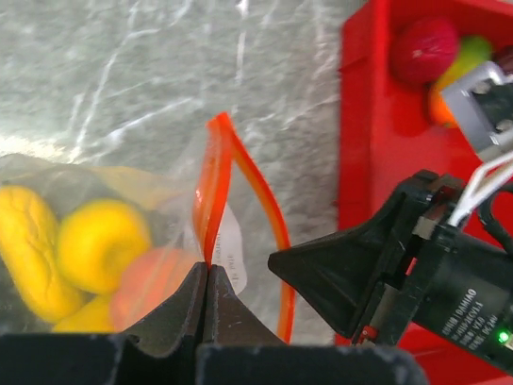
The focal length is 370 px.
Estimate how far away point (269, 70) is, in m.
0.39
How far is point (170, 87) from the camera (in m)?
0.35
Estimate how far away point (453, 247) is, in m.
0.18
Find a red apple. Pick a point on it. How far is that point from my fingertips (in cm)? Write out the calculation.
Where the fingertips would meet: at (211, 272), depth ≈ 14.9 cm
Red apple: at (425, 49), depth ≈ 38.6 cm
Forward = object depth − fingertip depth = 38.6 − 14.9 = 23.7 cm
Right of the fingertips ≈ 21.7 cm
Down from the fingertips ≈ -20.7 cm
Distance = √(forward² + right² + down²) = √(23.7² + 21.7² + (-20.7)²) = 38.2 cm
